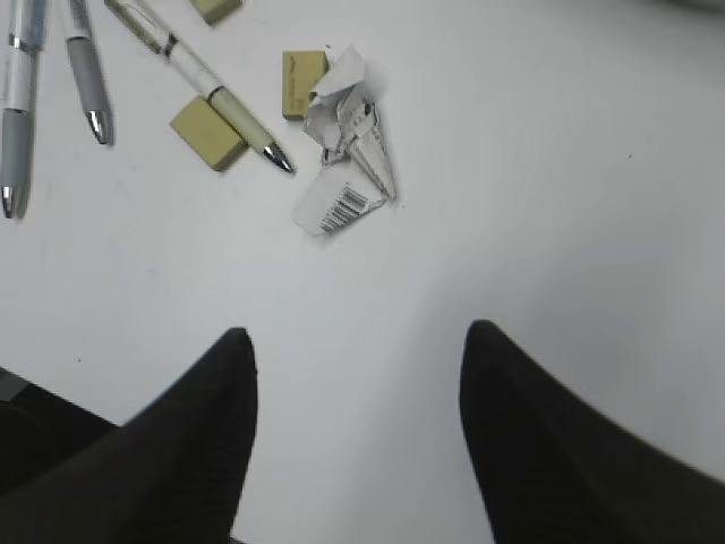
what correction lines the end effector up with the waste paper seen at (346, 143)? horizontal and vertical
4 millimetres to the left, 11 millimetres up
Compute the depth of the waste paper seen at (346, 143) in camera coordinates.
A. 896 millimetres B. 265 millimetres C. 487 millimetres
B. 265 millimetres
